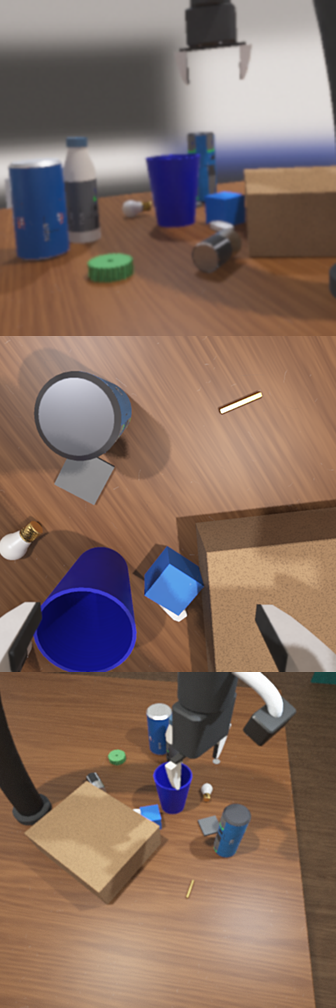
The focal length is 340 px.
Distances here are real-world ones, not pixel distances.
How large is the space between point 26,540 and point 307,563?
0.270 m

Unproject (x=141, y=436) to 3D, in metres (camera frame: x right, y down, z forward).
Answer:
(-0.027, -0.067, 0.336)

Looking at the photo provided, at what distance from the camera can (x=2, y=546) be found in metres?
0.335

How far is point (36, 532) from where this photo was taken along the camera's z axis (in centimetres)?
33.7

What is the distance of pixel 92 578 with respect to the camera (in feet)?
0.931

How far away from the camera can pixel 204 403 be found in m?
0.330

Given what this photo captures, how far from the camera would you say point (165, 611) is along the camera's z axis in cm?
38.7

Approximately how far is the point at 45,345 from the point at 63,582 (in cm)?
21.6

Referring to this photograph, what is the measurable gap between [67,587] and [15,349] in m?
0.223

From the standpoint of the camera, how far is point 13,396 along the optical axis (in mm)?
318

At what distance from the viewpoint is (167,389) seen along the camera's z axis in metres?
0.324

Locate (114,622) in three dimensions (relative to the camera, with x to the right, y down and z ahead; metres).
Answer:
(-0.054, 0.118, 0.335)

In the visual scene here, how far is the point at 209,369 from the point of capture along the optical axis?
32.1 cm

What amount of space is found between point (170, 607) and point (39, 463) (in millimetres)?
199

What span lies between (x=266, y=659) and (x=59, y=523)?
0.821ft

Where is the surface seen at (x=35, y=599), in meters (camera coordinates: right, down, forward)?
(-0.153, 0.110, 0.384)

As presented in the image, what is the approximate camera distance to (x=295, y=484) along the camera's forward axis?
36.0 cm
